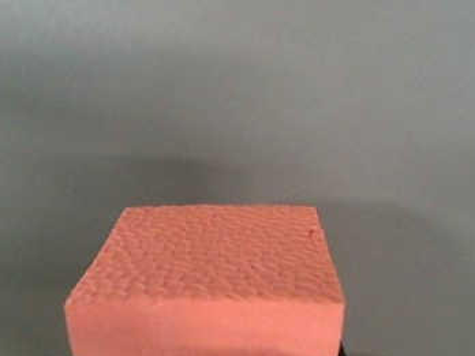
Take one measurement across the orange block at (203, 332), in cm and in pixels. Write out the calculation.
Physical span ≈ 6.2 cm
Edge pixels: (68, 332), (340, 332)
Span in pixels = 340 − 68 = 272 px
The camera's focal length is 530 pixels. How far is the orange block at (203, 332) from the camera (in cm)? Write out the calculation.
Distance = focal length × physical span / span in pixels = 530 × 6.2 / 272 = 12.1 cm
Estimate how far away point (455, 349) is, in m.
0.25
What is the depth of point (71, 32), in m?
0.25
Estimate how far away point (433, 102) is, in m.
0.23
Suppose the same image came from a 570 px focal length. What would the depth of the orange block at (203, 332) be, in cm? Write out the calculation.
Distance = focal length × physical span / span in pixels = 570 × 6.2 / 272 = 13.0 cm
